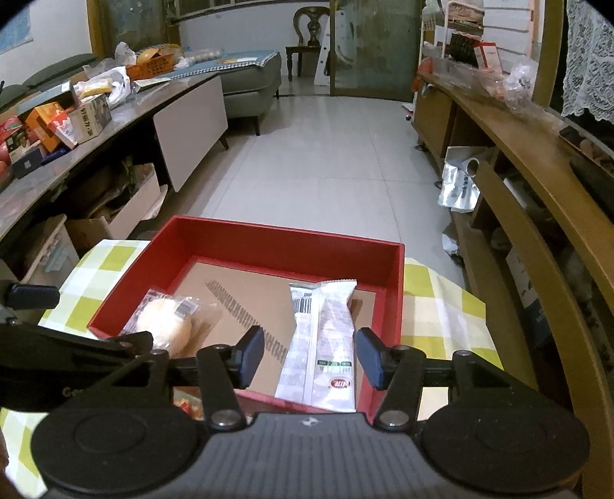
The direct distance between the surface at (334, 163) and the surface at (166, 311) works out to 100.7 centimetres.
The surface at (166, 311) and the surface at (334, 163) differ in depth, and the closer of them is the surface at (166, 311).
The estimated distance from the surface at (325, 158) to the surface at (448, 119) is 54.2 centimetres.
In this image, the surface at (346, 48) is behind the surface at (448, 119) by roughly 102.0 centimetres.
